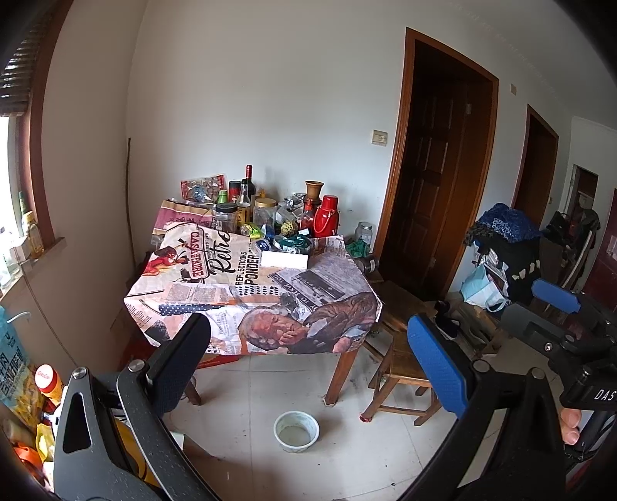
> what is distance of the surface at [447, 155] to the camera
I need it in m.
1.685 metres.
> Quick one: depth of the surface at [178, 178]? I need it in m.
1.121 metres.
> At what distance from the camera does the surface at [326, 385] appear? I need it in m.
1.156 metres.
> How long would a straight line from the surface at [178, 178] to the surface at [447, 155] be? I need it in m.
2.040 metres.
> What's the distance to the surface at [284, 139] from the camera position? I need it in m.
1.145 metres.
